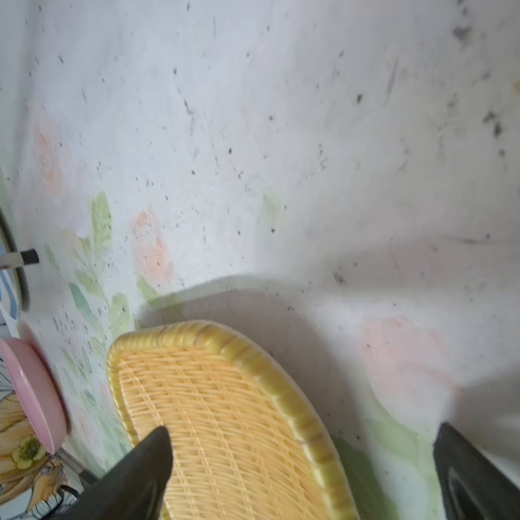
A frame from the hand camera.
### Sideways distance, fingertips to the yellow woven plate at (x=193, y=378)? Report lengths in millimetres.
61 mm left

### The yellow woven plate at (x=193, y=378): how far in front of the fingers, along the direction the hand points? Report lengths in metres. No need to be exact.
Roughly 0.06 m

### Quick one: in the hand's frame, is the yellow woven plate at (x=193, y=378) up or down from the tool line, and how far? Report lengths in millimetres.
31 mm down

